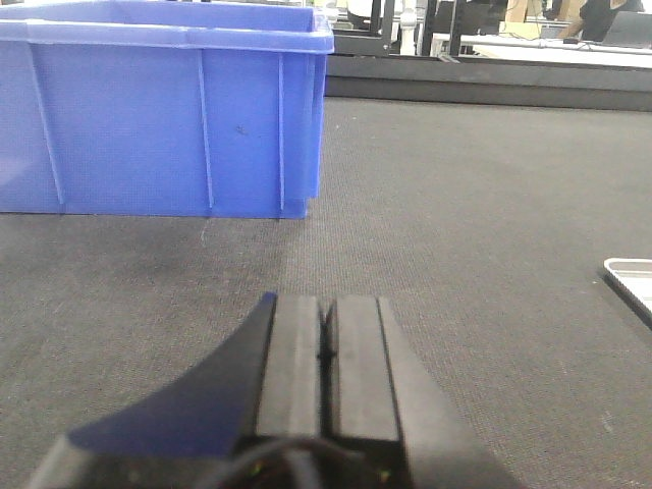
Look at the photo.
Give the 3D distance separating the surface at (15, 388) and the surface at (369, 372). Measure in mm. Close to 260 millimetres.
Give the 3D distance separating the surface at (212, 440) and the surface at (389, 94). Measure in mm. Close to 1026 millimetres.
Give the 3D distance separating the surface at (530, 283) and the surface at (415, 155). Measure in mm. Close to 332 millimetres.
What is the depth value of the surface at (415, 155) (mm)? 702 millimetres.
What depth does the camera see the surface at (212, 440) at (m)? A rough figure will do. The camera is 0.07 metres from the surface at (212, 440).
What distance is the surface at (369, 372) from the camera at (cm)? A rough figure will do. It's roughly 9 centimetres from the lens.
